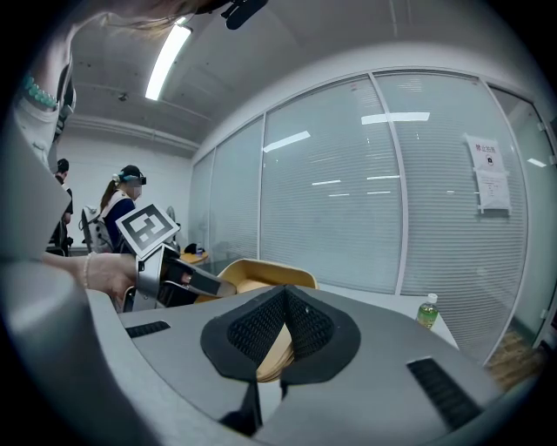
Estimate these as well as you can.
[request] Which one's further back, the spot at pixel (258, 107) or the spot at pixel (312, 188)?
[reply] the spot at pixel (258, 107)
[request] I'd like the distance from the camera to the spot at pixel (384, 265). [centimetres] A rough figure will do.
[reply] 62 centimetres
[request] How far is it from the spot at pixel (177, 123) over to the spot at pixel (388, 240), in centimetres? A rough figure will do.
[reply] 395 centimetres
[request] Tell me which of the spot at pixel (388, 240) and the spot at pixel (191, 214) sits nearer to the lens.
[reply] the spot at pixel (388, 240)
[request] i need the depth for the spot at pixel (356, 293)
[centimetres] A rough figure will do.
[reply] 65 centimetres
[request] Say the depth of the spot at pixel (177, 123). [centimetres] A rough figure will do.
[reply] 204 centimetres
